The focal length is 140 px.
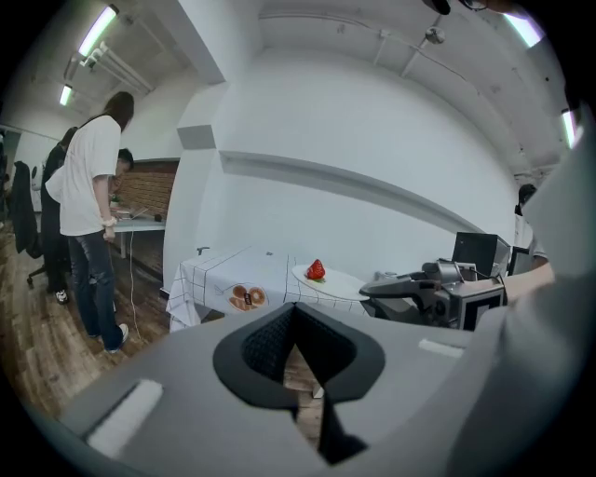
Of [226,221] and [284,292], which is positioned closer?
[284,292]

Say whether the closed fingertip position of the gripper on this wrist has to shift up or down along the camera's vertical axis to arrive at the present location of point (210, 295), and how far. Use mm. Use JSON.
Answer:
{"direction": "down", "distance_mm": 164}

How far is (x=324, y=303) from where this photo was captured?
465 mm

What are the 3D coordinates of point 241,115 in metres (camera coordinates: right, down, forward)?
(-0.472, -1.038, 0.927)

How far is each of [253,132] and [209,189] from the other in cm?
57.9

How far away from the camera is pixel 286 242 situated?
1.144 meters

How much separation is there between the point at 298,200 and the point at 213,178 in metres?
0.730

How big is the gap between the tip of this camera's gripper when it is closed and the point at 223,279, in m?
0.436

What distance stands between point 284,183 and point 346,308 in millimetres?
996

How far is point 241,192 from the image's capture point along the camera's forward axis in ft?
3.687

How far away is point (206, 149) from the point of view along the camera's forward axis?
36.55 inches

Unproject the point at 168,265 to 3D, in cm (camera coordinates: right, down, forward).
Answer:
(-118.5, 26.9, 100.9)

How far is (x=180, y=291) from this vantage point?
42.7cm

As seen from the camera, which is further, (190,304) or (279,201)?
(279,201)

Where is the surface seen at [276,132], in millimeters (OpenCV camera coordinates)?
(-163, -806, 936)

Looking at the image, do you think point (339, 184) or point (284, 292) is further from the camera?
point (339, 184)

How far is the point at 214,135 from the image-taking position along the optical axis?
852 mm

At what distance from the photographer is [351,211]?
111.9cm

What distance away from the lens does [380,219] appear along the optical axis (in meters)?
1.118

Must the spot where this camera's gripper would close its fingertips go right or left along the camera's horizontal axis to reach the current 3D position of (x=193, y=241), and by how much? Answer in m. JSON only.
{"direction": "left", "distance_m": 0.842}

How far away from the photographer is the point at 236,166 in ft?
3.639

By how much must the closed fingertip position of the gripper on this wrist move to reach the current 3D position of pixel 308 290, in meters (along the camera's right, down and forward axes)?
(0.035, 0.148, 0.399)

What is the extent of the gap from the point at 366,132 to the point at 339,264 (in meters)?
1.116

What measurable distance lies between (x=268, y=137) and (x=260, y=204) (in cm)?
54.0

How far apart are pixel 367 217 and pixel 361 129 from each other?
74.1cm
